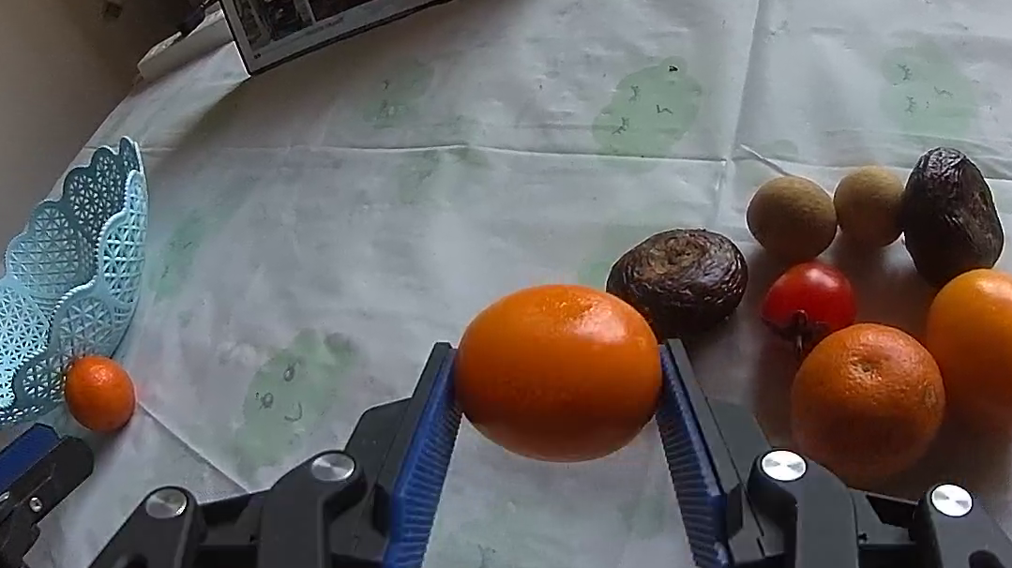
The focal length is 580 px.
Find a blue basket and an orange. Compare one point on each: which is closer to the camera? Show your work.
Blue basket: at (96, 278), depth ≈ 21.0 cm
Orange: at (560, 367), depth ≈ 10.1 cm
Depths: 10.1 < 21.0
Closer to the camera: orange
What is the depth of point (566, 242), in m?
0.210
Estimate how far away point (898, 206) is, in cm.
15.2
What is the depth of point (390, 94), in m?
0.326
